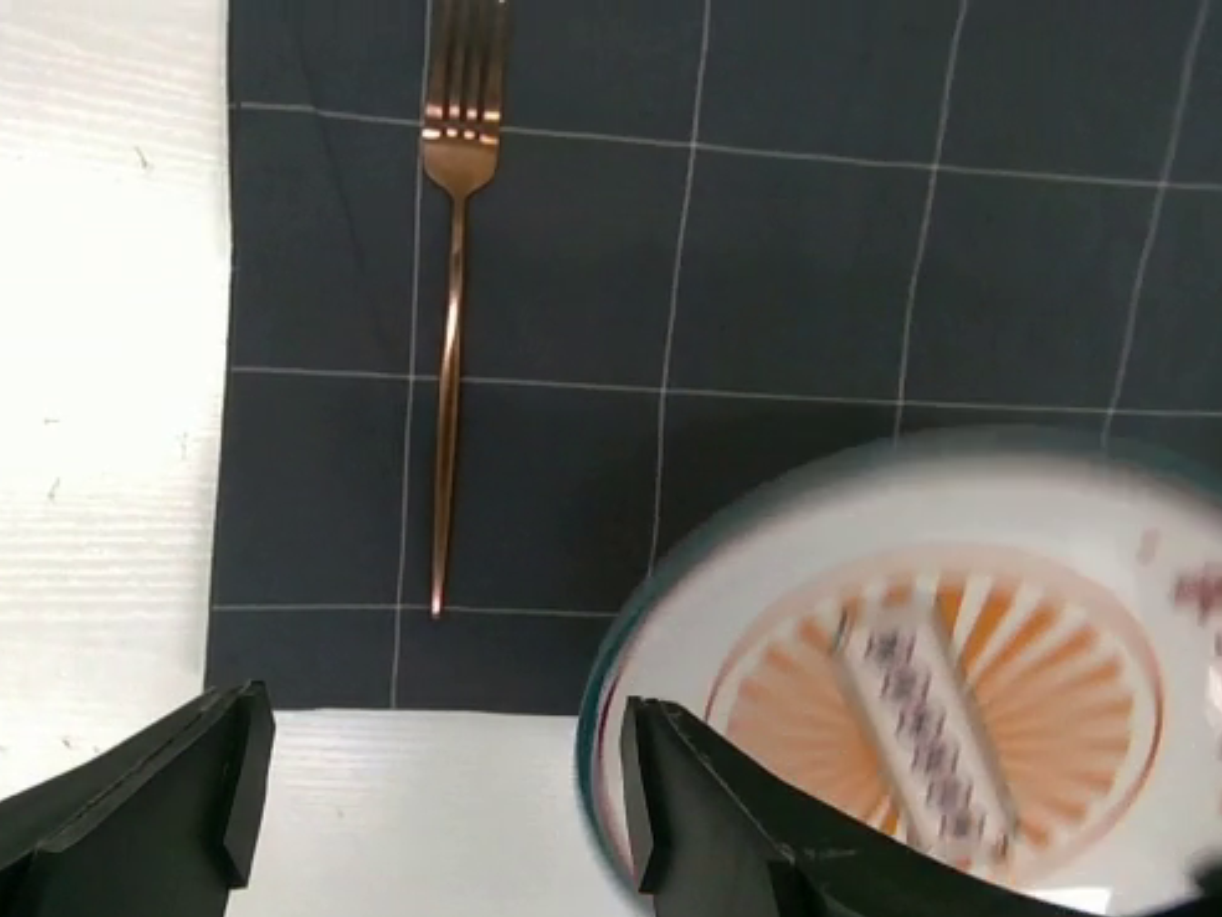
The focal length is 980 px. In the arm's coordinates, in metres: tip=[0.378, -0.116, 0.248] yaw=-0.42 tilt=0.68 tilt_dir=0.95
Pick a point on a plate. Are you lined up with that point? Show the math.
Plate: pixel (994, 644)
Where the gripper would land if lowered straight down: (371, 518)
Offset right in the picture ≈ 0.161 m
Offset up in the picture ≈ -0.018 m
Picture right, in the arm's axes = (cos(yaw), sin(yaw)) = (cos(-0.42), sin(-0.42)) = (0.913, -0.408)
Picture up, in the arm's axes = (-sin(yaw), cos(yaw)) = (0.408, 0.913)
Move = offset right · picture right + offset up · picture up = 0.161 · (0.913, -0.408) + (-0.018) · (0.408, 0.913) = (0.140, -0.082) m
Goal = tip + move = (0.378, -0.116) + (0.140, -0.082) = (0.518, -0.198) m
Length of the move = √(0.140² + (-0.082)²) = 0.162 m
Lined up (within 0.02 m)? 0.162 ≥ 0.02, so no
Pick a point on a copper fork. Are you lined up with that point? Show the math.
Copper fork: pixel (470, 43)
Where the gripper would land if lowered straight down: (371, 518)
Offset right in the picture ≈ 0.037 m
Offset up in the picture ≈ 0.164 m
Picture right, in the arm's axes = (cos(yaw), sin(yaw)) = (cos(-0.42), sin(-0.42)) = (0.913, -0.408)
Picture up, in the arm's axes = (-sin(yaw), cos(yaw)) = (0.408, 0.913)
Move = offset right · picture right + offset up · picture up = 0.037 · (0.913, -0.408) + 0.164 · (0.408, 0.913) = (0.101, 0.135) m
Goal = tip + move = (0.378, -0.116) + (0.101, 0.135) = (0.479, 0.019) m
Length of the move = √(0.101² + 0.135²) = 0.169 m
Lined up (within 0.02 m)? 0.169 ≥ 0.02, so no
